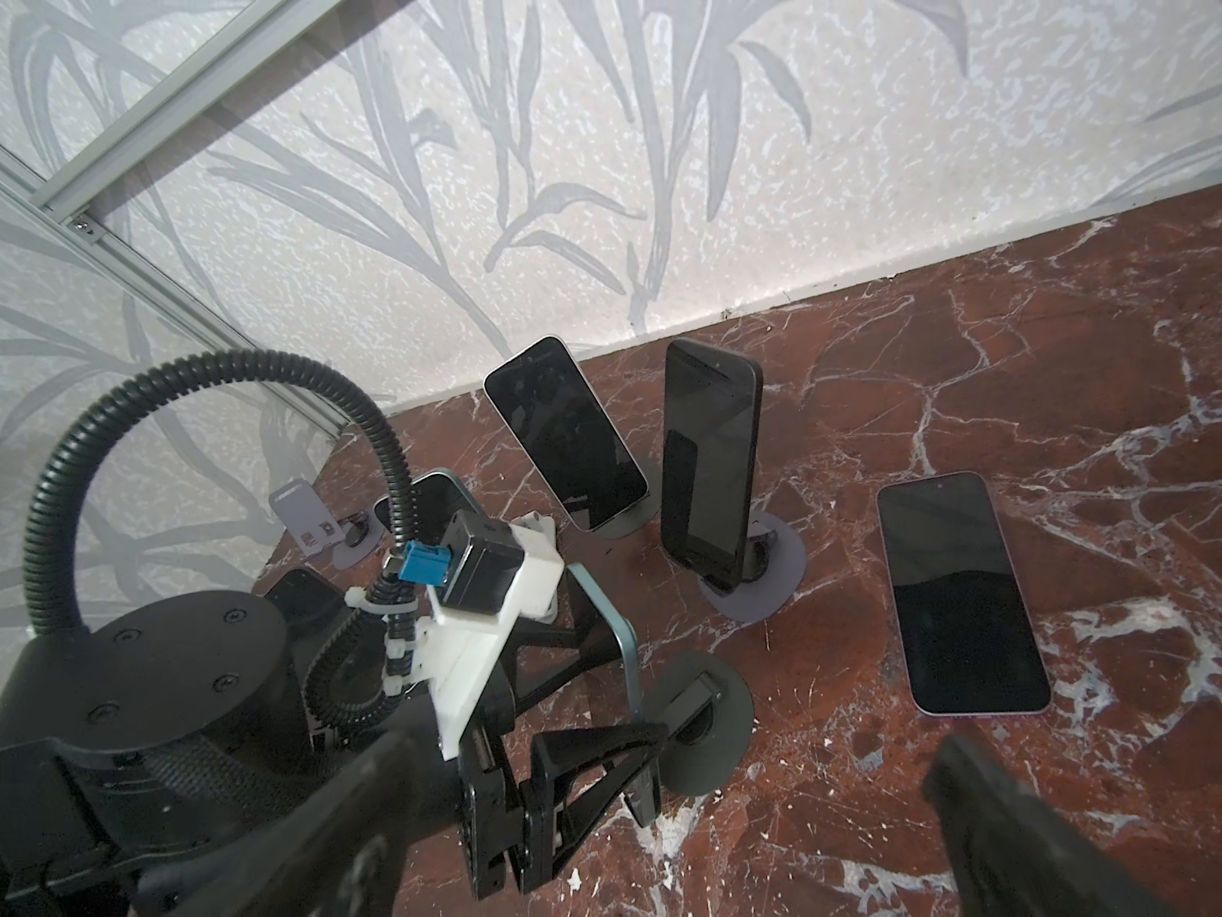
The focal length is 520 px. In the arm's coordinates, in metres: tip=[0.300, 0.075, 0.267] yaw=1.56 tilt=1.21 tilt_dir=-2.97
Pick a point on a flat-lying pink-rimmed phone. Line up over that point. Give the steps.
Flat-lying pink-rimmed phone: at (960, 588)
Spot straight below the gripper: (877, 876)
Gap right in the picture ≈ 0.085 m
Gap up in the picture ≈ 0.133 m
Picture right, in the arm's axes = (cos(yaw), sin(yaw)) = (cos(1.56), sin(1.56)) = (0.011, 1.000)
Picture up, in the arm's axes = (-sin(yaw), cos(yaw)) = (-1.000, 0.011)
Move = gap right · picture right + gap up · picture up = 0.085 · (0.011, 1.000) + 0.133 · (-1.000, 0.011) = (-0.132, 0.086) m
New position = tip + move = (0.300, 0.075) + (-0.132, 0.086) = (0.168, 0.161) m
Distance to move = √((-0.132)² + 0.086²) = 0.158 m
Lined up already (within 0.02 m)? 0.158 ≥ 0.02, so no
